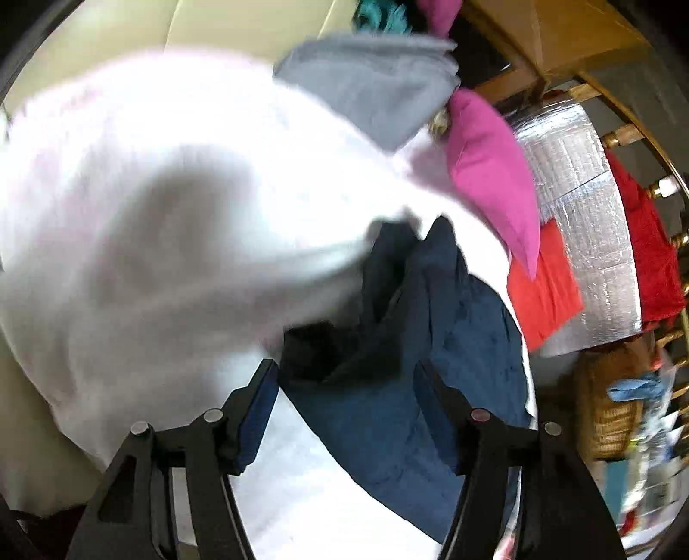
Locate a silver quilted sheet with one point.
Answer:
(577, 207)

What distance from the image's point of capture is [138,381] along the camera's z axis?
0.113m

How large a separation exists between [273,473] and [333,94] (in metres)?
0.459

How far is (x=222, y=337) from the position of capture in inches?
6.14

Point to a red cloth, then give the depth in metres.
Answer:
(541, 292), 0.743 metres

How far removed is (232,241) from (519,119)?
3.408 feet

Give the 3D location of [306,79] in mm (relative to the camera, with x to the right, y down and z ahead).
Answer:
(-54, -313, 289)

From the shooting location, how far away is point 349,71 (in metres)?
0.306

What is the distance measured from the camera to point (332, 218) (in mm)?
253

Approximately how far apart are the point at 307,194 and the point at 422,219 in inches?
8.44

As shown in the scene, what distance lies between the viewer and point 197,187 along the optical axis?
0.549 feet

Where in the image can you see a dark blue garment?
[413, 343]

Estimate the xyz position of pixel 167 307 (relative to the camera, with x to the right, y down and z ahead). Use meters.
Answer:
(-0.108, 0.008, 0.137)

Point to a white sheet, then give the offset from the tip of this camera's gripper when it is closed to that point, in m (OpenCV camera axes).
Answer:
(150, 207), offset (-0.133, -0.095, 0.009)

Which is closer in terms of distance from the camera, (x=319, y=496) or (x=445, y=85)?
(x=319, y=496)

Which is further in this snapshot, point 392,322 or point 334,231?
point 334,231

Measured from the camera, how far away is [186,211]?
0.158m

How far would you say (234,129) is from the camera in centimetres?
20.2

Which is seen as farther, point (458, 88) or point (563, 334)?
point (563, 334)

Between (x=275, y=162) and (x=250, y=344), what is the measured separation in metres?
0.172

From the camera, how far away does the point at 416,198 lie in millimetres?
394
